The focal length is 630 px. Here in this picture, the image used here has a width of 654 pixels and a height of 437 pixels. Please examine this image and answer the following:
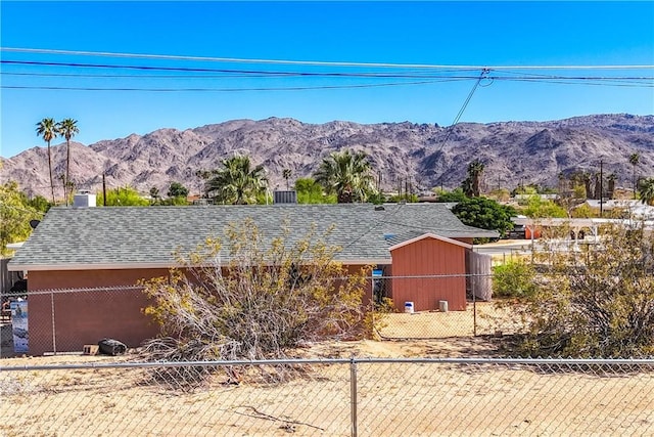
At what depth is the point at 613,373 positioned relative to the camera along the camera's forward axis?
464 inches

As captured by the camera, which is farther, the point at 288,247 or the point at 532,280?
the point at 288,247

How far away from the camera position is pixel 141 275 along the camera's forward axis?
15.7m

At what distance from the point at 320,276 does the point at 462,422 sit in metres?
5.97

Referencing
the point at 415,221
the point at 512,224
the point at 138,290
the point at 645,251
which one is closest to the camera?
the point at 645,251

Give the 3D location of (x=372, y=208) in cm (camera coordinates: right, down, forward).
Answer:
(154, -35, 2125)

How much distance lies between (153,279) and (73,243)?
4.07m

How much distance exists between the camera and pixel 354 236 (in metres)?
17.7

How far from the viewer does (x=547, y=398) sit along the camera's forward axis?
33.3 ft

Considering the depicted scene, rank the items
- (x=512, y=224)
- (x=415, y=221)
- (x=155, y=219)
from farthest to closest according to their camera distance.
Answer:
(x=512, y=224) > (x=415, y=221) > (x=155, y=219)

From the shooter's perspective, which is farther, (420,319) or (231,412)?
(420,319)

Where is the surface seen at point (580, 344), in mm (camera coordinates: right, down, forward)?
(4916, 2433, 12117)

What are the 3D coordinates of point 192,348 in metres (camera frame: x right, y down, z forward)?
(-2.72, 2.63, 12.66)

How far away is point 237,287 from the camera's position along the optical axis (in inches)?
532

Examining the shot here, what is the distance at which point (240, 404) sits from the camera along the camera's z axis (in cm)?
1012

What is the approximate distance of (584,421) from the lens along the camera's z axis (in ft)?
29.3

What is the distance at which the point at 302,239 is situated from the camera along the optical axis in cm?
1706

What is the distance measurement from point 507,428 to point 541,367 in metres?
3.93

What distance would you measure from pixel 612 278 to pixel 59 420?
10.6 meters

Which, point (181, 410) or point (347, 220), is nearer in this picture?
point (181, 410)

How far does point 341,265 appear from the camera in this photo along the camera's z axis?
15352 mm

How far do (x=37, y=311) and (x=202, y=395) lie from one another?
6.66 metres

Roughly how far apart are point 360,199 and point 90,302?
28.2 m
